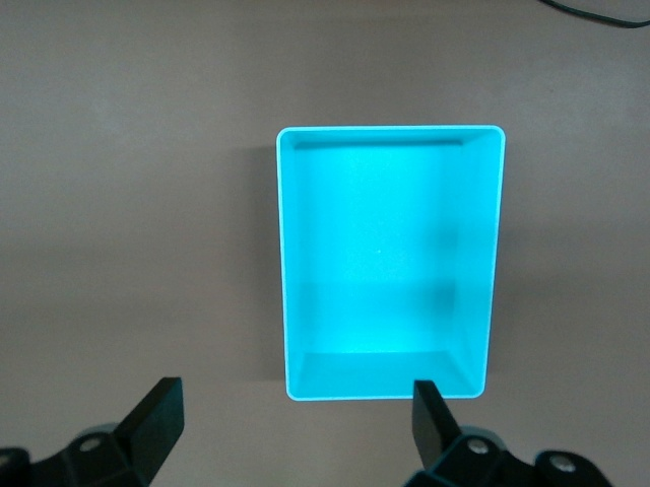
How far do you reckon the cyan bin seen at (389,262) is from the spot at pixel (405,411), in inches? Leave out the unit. 8.5
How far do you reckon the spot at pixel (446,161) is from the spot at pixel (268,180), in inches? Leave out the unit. 8.5
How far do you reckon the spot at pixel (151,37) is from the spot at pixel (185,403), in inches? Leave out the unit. 18.5
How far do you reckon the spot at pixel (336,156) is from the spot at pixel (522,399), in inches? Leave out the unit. 16.6
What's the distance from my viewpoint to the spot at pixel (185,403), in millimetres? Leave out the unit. 544
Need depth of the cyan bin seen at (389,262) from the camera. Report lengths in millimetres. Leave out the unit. 510
